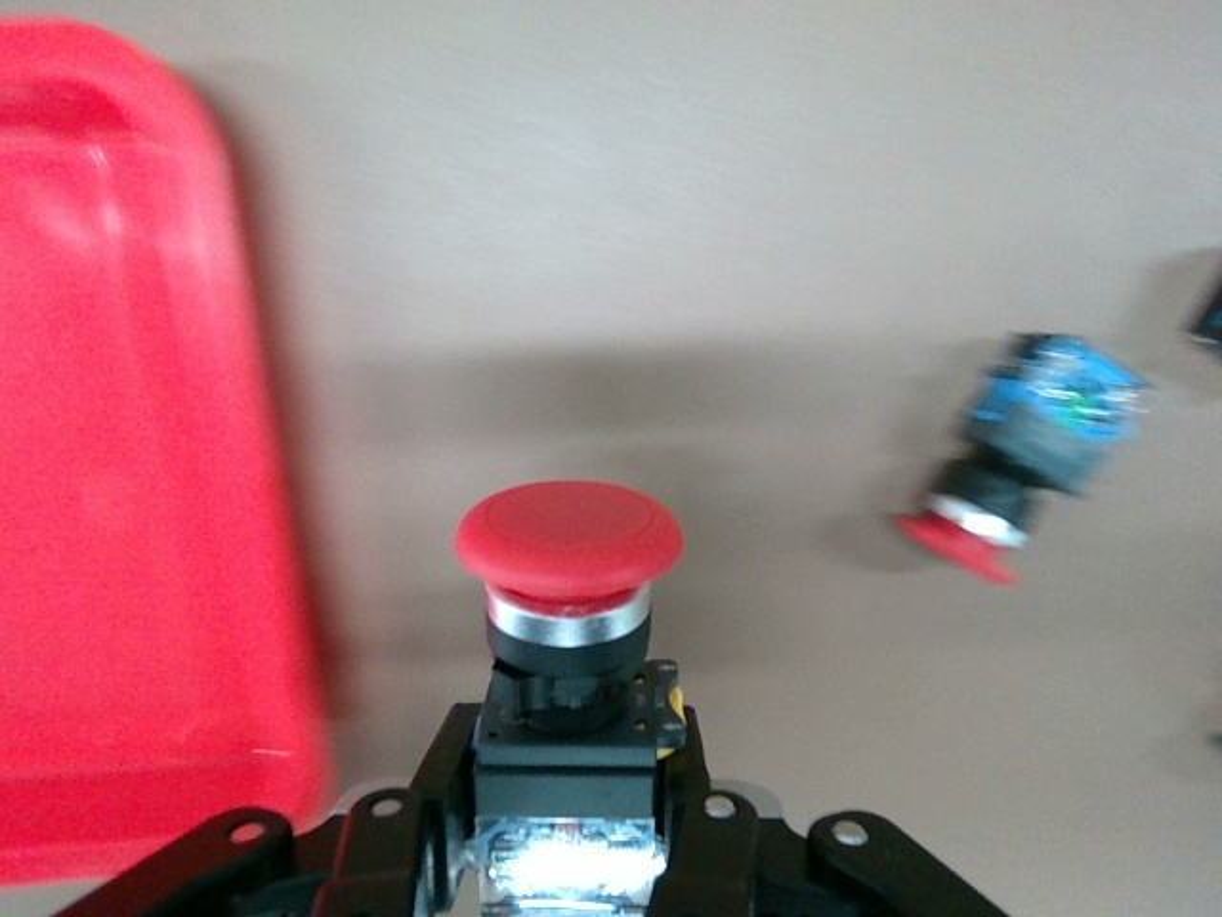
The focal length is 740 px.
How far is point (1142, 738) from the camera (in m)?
0.29
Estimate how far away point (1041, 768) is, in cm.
29.1
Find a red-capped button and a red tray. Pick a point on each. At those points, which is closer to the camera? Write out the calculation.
Red-capped button: pixel (548, 539), depth ≈ 12.5 cm
Red tray: pixel (159, 686), depth ≈ 26.9 cm
Compare the depths: 12.5 < 26.9
Closer to the camera: red-capped button
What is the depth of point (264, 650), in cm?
23.7
